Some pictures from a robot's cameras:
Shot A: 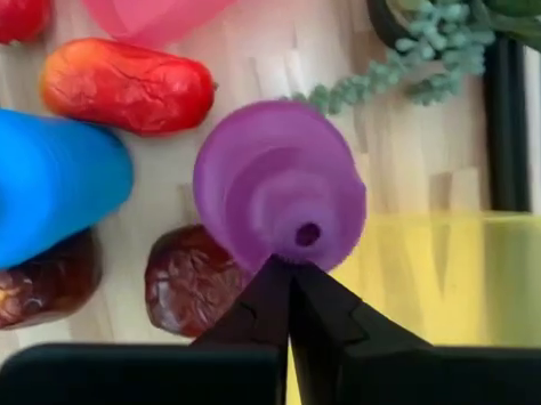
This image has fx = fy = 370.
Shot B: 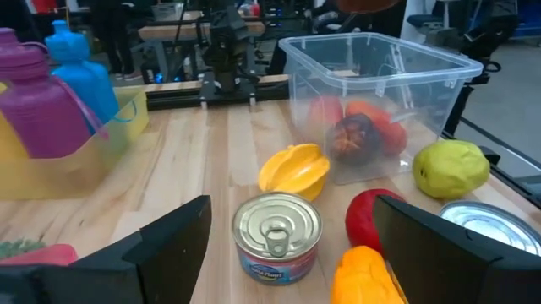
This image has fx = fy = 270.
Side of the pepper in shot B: right.
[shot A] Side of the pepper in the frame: left.
